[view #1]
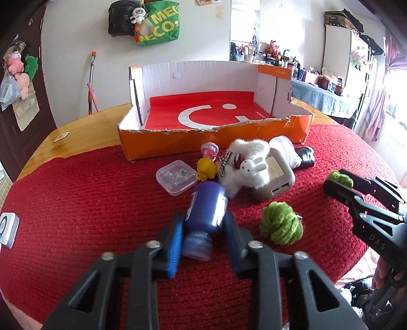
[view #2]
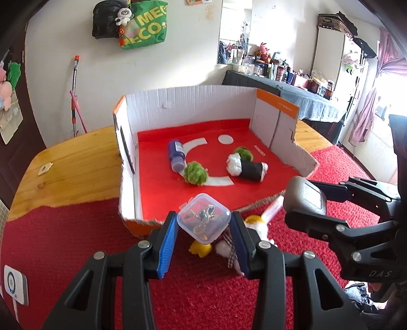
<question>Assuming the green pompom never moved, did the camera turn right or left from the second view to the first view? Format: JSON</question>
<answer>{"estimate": "left"}</answer>
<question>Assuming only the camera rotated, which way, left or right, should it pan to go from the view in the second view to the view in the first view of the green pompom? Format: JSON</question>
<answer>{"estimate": "left"}</answer>
